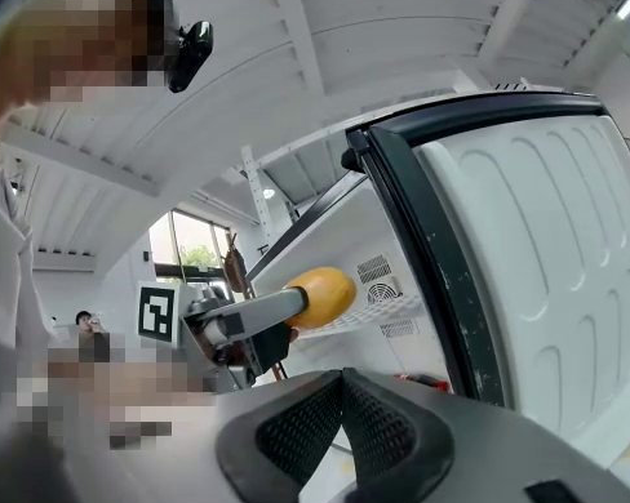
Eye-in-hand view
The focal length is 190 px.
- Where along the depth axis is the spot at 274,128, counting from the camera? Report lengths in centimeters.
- 164 centimeters
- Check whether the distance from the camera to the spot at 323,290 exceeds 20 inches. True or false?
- False
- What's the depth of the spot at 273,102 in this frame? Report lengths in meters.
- 1.54 meters
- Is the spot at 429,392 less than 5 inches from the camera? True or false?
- True
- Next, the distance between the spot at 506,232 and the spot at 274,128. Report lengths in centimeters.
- 196 centimeters
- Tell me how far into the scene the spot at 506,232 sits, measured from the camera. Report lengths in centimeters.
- 10 centimeters
